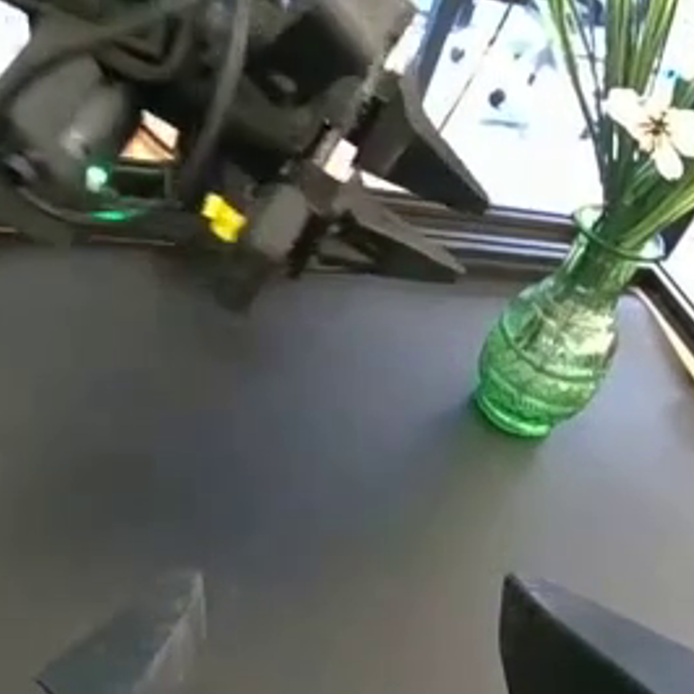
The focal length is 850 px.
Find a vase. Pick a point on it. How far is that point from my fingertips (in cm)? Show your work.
Where the fingertips would meet: at (378, 606), depth ≈ 10.9 cm
Vase: at (549, 348), depth ≈ 50.3 cm
Forward = object depth - fingertip depth = 50.3 - 10.9 = 39.4 cm
Right of the fingertips ≈ 13.9 cm
Down from the fingertips ≈ -8.6 cm
Distance = √(forward² + right² + down²) = √(39.4² + 13.9² + (-8.6)²) = 42.7 cm
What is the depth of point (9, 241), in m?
0.540
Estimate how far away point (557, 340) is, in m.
0.501
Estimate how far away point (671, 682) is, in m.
0.075
